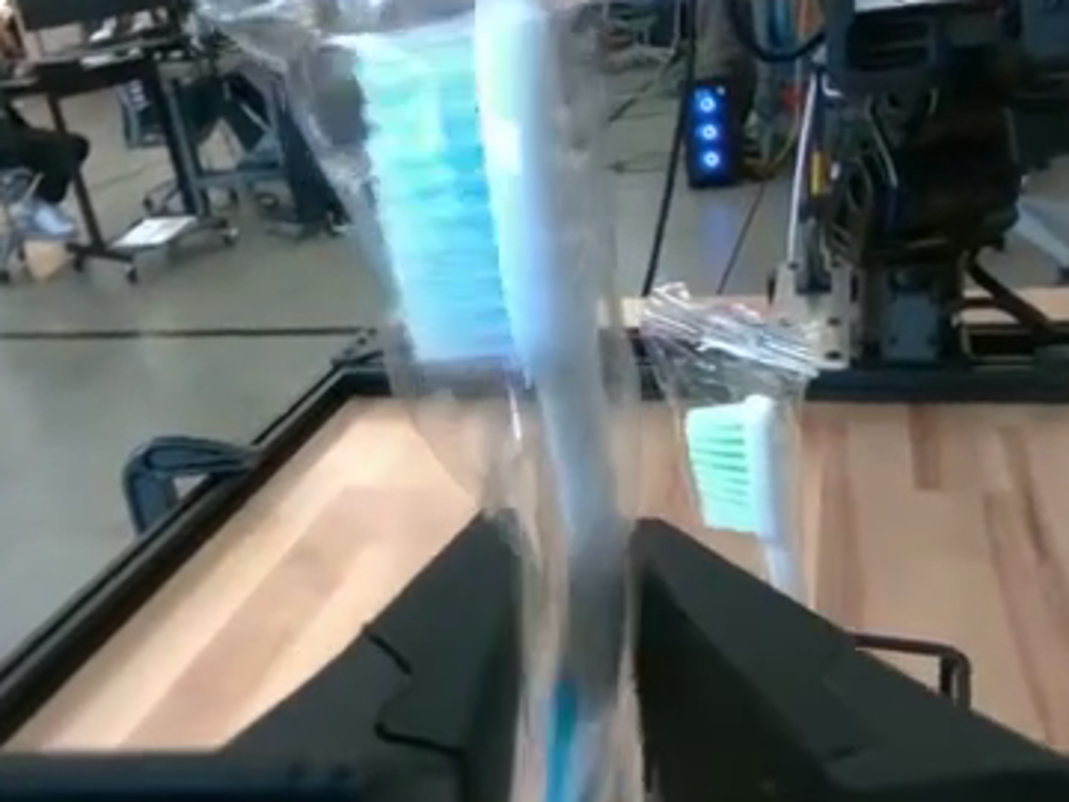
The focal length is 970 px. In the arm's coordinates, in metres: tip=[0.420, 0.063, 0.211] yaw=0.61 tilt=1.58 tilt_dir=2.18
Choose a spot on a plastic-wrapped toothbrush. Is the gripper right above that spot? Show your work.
Plastic-wrapped toothbrush: at (476, 173)
Spot straight below the gripper: (572, 553)
Offset right in the picture ≈ -0.006 m
Offset up in the picture ≈ 0.002 m
Picture right, in the arm's axes = (cos(yaw), sin(yaw)) = (cos(0.61), sin(0.61)) = (0.820, 0.573)
Picture up, in the arm's axes = (-sin(yaw), cos(yaw)) = (-0.573, 0.820)
Move = offset right × picture right + offset up × picture up = -0.006 × (0.820, 0.573) + 0.002 × (-0.573, 0.820) = (-0.006, -0.002) m
New position = tip + move = (0.420, 0.063) + (-0.006, -0.002) = (0.414, 0.061) m
Length of the move = √((-0.006)² + (-0.002)²) = 0.006 m
Lined up (within 0.02 m)? 0.006 < 0.02, so yes
